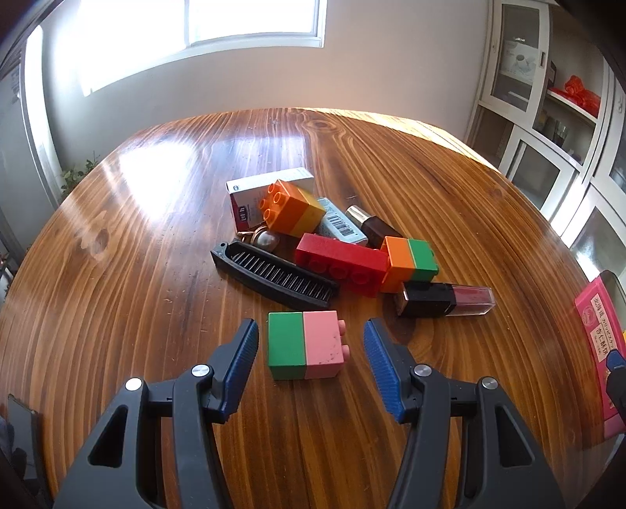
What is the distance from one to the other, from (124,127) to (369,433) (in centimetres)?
154.7

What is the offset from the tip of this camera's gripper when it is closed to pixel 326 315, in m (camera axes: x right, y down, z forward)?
(0.010, -0.005, 0.001)

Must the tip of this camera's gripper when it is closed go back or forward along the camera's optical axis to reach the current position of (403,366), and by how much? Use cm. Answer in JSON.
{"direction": "back", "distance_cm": 5.2}

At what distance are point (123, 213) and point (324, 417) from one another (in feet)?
1.033

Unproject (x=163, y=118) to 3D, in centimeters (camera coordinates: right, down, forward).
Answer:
(-75.2, -74.2, 91.6)

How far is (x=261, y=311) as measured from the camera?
6.54 inches

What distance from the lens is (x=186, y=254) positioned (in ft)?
0.648

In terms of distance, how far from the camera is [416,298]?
0.154 m

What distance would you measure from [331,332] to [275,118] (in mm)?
543

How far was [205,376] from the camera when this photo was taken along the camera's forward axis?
0.072 m

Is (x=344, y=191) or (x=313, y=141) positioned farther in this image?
(x=313, y=141)

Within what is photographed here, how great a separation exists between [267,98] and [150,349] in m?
1.191

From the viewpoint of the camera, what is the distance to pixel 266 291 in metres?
0.168

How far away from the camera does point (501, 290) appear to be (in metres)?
0.186

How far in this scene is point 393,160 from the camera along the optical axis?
1.179 feet

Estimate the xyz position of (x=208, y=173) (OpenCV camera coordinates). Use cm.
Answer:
(-14.0, -12.3, 30.0)

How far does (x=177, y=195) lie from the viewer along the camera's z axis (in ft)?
0.857

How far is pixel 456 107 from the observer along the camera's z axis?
1010 millimetres

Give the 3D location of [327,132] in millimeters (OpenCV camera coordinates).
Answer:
(37, -258, 431)

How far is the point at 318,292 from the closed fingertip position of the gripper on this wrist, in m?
0.037

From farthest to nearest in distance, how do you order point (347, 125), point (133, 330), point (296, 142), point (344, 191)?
point (347, 125) > point (296, 142) > point (344, 191) > point (133, 330)

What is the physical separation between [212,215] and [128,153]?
39.4cm

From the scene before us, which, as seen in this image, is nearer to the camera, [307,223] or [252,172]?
[307,223]

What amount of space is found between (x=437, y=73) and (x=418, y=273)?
4.590 ft

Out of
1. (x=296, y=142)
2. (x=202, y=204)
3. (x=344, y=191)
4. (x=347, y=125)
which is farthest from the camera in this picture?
(x=347, y=125)

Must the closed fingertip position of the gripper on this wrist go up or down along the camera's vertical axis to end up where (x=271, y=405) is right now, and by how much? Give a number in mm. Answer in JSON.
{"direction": "down", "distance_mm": 50}

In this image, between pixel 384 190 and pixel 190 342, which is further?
pixel 384 190
